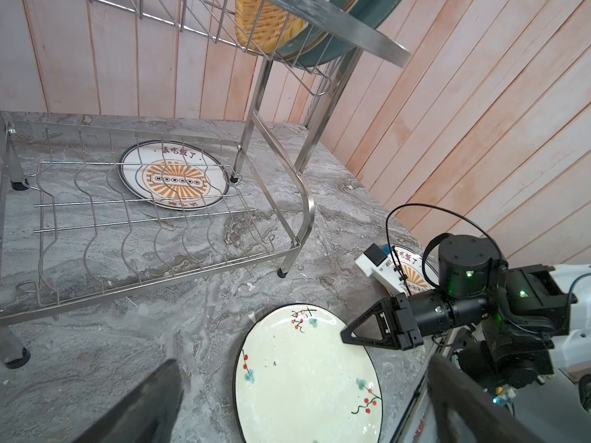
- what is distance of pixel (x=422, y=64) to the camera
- around 0.679 m
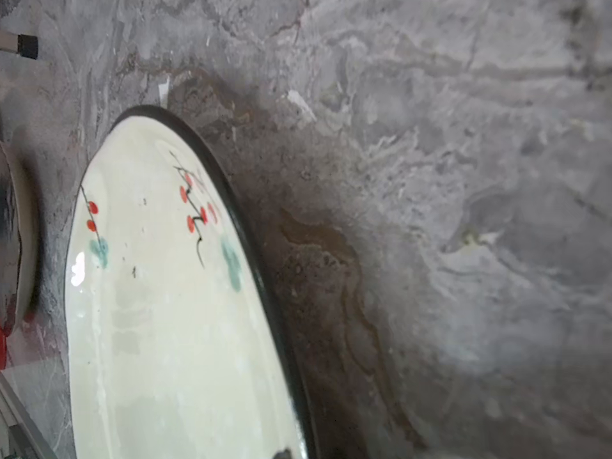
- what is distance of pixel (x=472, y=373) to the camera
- around 0.082 m
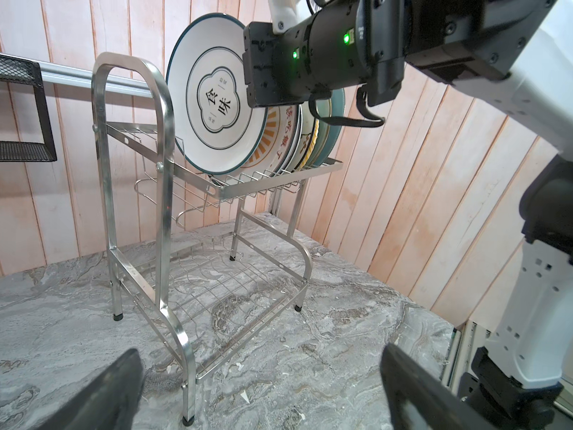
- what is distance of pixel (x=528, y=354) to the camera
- around 0.368 m
